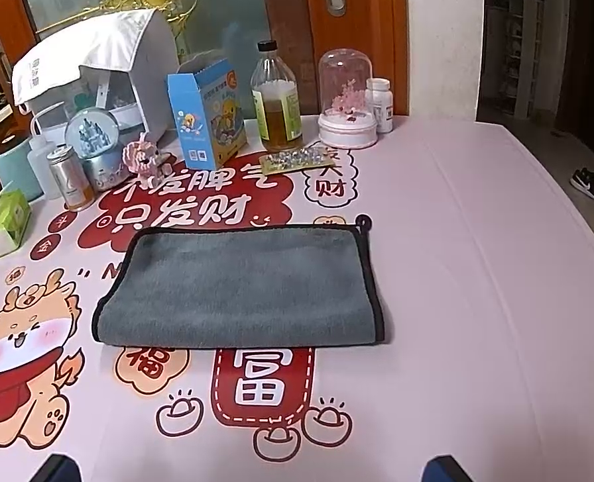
1. Which one is less deep in the scene, the spot at pixel (380, 298) or the spot at pixel (67, 93)?
spot at pixel (380, 298)
2. From where this photo was taken, how far away is the spot at pixel (37, 419) in metres?
0.324
3. For this photo, is the spot at pixel (256, 287) or the spot at pixel (343, 480) closer to the camera?
spot at pixel (343, 480)
4. What's the distance to the spot at pixel (113, 71) from the camera position in metres?
0.656
5. Tell me the distance from the camera to the spot at pixel (345, 368). Use metres.
0.358
6. Could you work out the distance between the spot at pixel (380, 298) and the spot at pixel (256, 287) in metres?
0.133
